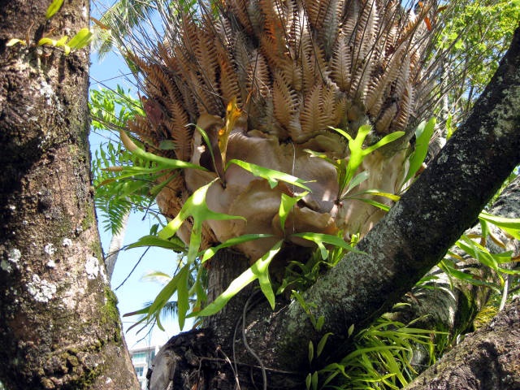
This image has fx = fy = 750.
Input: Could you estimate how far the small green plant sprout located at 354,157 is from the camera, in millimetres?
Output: 2036mm
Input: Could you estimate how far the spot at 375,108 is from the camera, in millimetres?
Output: 2172mm
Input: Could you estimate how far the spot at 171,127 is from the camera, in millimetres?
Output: 2217mm
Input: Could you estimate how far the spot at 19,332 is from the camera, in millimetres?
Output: 1622mm
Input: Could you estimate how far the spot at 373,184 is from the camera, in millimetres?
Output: 2173mm
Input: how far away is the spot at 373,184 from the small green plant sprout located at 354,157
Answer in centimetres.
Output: 17.0cm
